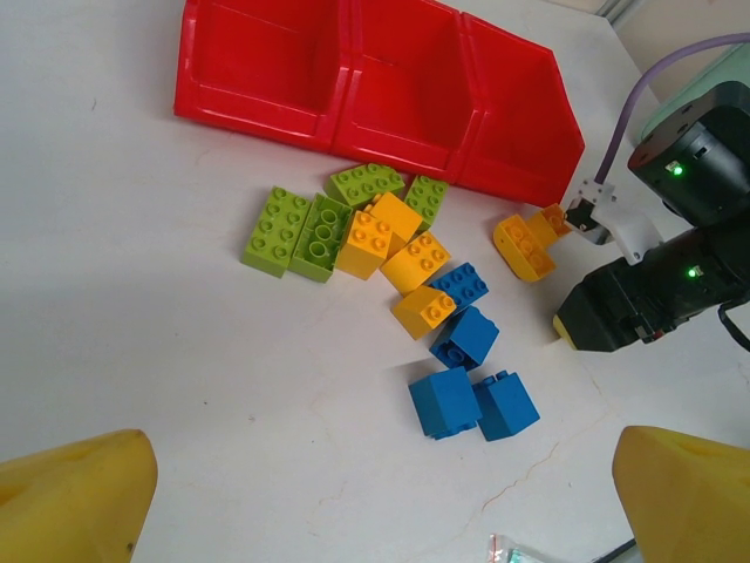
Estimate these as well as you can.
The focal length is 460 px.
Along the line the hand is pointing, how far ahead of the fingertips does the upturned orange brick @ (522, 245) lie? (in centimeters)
32.6
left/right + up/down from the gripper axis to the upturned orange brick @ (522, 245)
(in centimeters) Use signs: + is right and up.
[+13.0, -8.2]
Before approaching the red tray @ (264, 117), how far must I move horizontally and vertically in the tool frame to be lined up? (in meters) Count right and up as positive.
[-0.089, +0.032]
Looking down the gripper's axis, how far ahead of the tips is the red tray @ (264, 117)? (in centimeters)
30.0
